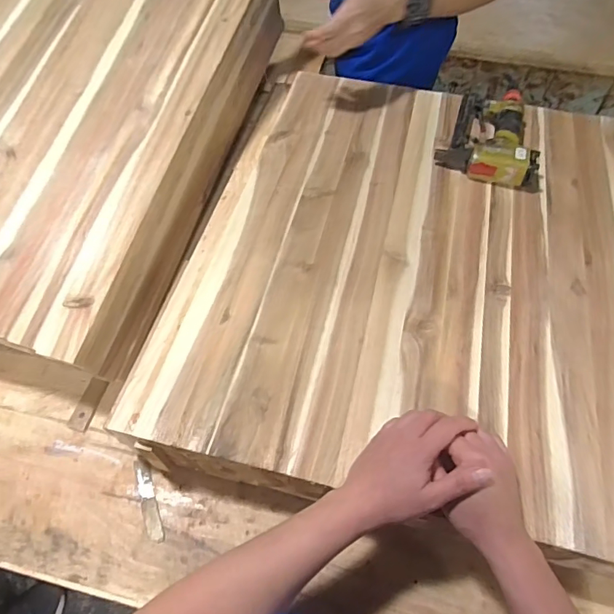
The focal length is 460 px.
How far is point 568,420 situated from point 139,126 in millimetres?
657

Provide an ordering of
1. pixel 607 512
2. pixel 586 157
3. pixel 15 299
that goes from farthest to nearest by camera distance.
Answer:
pixel 586 157, pixel 15 299, pixel 607 512

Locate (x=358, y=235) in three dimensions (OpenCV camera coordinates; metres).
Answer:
(0.072, -0.099, 0.642)

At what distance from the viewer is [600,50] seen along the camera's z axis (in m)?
1.446

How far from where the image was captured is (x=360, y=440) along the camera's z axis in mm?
484

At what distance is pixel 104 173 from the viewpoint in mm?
625

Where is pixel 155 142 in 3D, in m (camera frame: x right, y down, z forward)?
(-0.207, -0.224, 0.638)

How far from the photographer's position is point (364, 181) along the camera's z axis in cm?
70.1

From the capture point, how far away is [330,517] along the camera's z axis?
0.399 metres

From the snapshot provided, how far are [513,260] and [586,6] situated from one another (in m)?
1.470

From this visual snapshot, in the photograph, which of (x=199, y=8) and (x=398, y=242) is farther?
(x=199, y=8)

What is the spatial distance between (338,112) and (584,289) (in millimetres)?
473

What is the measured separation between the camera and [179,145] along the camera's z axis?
0.643m

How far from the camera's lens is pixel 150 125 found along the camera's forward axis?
2.133 ft

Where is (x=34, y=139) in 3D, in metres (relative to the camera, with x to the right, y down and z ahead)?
(-0.381, -0.234, 0.658)

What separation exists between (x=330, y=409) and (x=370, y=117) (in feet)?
1.690

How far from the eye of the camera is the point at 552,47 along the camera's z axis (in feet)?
4.844

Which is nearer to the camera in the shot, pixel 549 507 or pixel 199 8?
pixel 549 507

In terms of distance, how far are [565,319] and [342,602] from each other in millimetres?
425

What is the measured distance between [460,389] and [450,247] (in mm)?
209

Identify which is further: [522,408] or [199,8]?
[199,8]

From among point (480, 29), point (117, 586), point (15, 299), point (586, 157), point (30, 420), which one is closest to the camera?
point (117, 586)

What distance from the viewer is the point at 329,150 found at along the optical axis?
0.737 m
